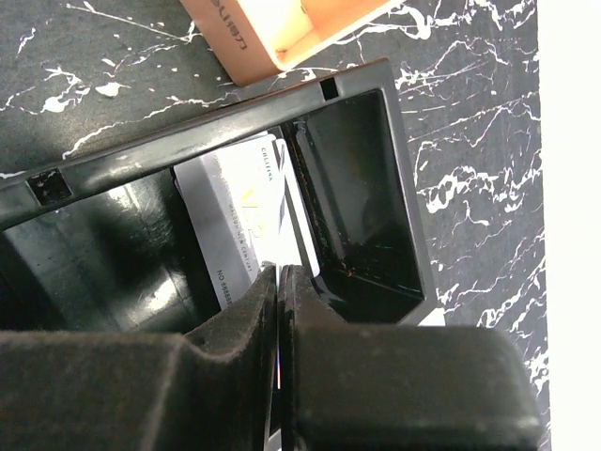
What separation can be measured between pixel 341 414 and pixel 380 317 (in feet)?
0.492

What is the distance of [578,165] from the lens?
391 millimetres

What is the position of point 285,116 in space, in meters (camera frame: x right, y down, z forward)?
(-0.005, -0.036, 0.118)

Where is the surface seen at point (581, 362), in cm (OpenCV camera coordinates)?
(36.1, 17.1, 47.0)

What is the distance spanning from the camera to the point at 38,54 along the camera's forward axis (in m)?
0.142

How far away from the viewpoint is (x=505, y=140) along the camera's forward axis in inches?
13.74

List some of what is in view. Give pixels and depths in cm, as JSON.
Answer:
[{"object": "black tray", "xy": [366, 188], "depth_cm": 17.5}, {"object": "grey printed card", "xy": [230, 225], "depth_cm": 18.6}, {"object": "light credit card", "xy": [296, 211], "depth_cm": 20.9}]

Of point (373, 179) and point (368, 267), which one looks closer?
point (373, 179)

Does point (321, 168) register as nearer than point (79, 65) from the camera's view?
No

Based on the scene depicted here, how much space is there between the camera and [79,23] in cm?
14.8

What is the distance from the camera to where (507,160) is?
1.169ft

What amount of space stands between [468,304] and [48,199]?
0.352 metres

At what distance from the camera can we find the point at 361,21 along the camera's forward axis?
0.148 m

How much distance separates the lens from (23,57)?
5.49 inches

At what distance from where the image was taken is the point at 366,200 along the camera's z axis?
178mm

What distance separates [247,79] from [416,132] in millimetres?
148

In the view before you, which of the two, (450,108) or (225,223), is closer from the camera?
(225,223)

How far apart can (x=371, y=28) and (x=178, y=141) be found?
0.189m
